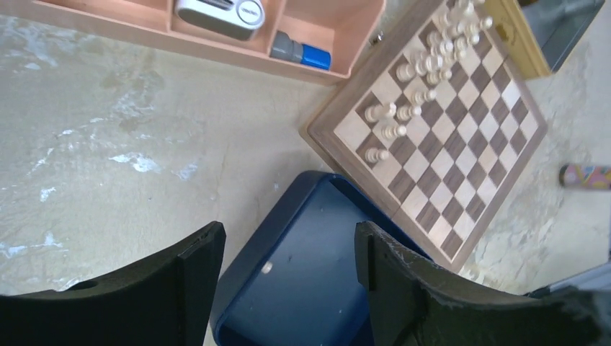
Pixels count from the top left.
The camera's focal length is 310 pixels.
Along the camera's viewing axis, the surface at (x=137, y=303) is 7cm out.
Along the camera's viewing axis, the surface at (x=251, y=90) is 30cm out.
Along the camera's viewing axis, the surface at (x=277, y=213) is 30cm out.
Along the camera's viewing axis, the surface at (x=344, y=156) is 32cm out.
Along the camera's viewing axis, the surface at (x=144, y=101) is 27cm out.
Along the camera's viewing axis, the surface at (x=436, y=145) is 37cm out.
